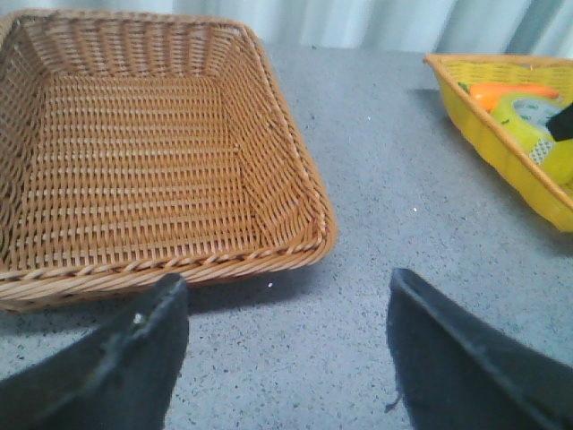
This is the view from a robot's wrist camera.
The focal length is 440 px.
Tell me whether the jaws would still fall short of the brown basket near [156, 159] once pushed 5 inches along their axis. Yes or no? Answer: Yes.
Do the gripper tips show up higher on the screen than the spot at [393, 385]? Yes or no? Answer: Yes.
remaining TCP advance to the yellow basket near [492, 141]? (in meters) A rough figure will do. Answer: Roughly 0.34 meters.
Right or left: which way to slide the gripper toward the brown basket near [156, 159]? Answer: Left, as far as I can tell.
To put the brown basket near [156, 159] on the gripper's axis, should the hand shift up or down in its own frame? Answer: In the tool frame, pointing straight at the brown basket near [156, 159] requires the gripper to move down.
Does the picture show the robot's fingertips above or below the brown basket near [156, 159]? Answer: In the picture, the robot's fingertips are below the brown basket near [156, 159].
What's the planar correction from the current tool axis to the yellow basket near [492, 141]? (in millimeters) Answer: You'd move 211 millimeters to the right and 32 millimeters down.
